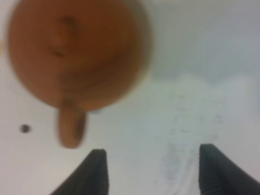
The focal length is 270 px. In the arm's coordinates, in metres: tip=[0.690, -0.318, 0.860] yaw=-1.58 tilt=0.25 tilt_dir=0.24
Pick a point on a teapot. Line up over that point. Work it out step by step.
Teapot: pixel (77, 45)
Going straight down, the gripper lands at: (147, 101)
Offset right in the image ≈ -0.053 m
Offset up in the image ≈ 0.050 m
Image right, in the arm's axes = (cos(yaw), sin(yaw)) = (cos(-1.58), sin(-1.58)) = (-0.009, -1.000)
Image up, in the arm's axes = (-sin(yaw), cos(yaw)) = (1.000, -0.009)
Move = offset right × image right + offset up × image up = -0.053 × (-0.009, -1.000) + 0.050 × (1.000, -0.009) = (0.050, 0.053) m
New position = tip + move = (0.690, -0.318) + (0.050, 0.053) = (0.740, -0.265) m
Distance to move = √(0.050² + 0.053²) = 0.073 m
Lined up before the move (within 0.02 m)? 0.073 ≥ 0.02, so no
